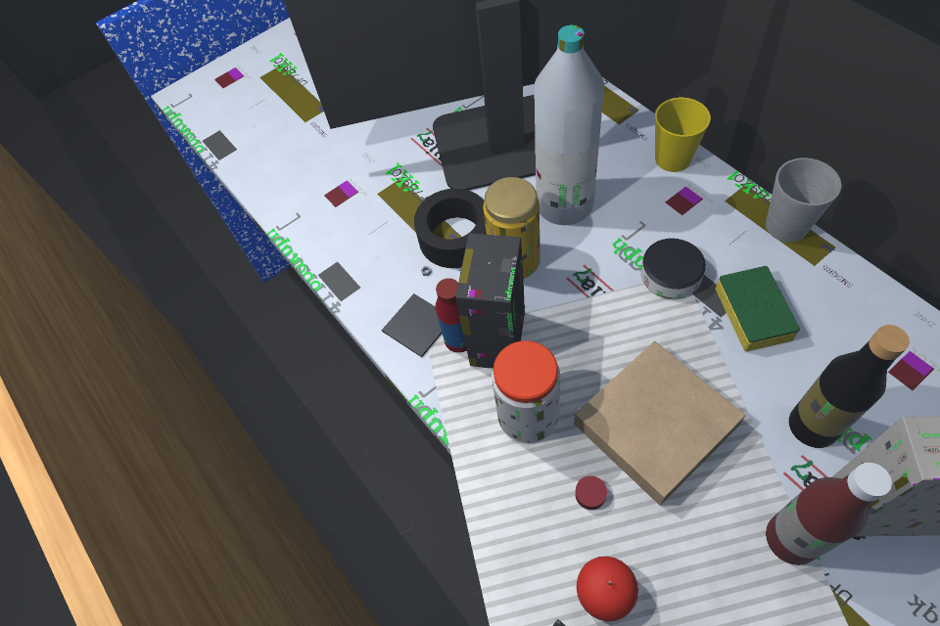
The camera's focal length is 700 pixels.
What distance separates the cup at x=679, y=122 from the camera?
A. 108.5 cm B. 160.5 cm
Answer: A
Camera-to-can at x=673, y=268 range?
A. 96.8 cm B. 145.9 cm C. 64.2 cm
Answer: A
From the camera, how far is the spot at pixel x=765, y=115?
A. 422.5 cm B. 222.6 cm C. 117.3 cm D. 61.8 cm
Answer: C
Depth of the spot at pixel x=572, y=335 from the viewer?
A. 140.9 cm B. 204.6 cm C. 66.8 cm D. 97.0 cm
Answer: D
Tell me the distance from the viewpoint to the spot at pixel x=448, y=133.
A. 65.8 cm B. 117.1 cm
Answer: B
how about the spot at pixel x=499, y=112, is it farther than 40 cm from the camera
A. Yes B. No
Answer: A
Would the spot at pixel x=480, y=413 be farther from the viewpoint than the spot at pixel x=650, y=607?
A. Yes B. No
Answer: A
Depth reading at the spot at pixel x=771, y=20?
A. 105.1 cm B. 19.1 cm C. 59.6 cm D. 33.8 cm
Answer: A
